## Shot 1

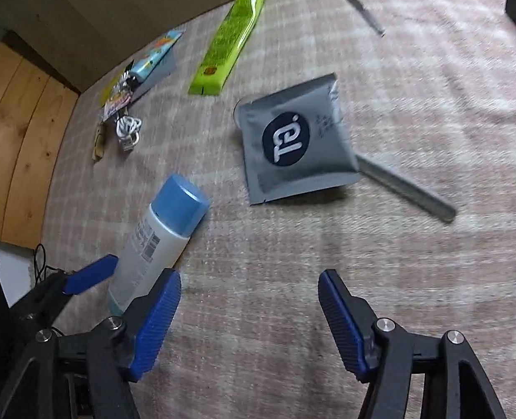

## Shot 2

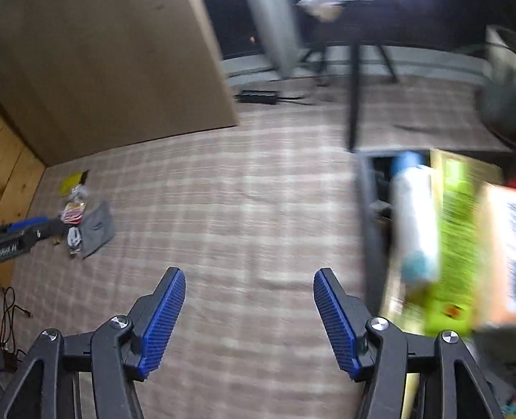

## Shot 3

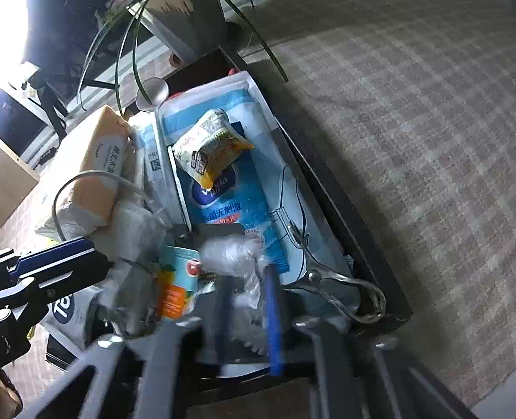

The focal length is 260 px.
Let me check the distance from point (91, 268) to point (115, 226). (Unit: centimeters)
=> 6.7
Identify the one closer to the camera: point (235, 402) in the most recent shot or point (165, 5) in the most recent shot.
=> point (235, 402) in the most recent shot
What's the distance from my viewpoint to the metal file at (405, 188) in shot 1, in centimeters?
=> 13.0
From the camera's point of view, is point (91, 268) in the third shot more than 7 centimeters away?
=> Yep
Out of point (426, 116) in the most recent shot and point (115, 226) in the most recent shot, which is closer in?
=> point (115, 226) in the most recent shot
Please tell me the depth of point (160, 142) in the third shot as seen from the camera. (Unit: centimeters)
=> 19.5
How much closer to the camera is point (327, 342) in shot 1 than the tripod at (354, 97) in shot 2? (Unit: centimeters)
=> 12.9
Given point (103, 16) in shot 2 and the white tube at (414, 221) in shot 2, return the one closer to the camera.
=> white tube at (414, 221) in shot 2
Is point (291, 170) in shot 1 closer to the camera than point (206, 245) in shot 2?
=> Yep
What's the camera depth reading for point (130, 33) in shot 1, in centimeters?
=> 30.9
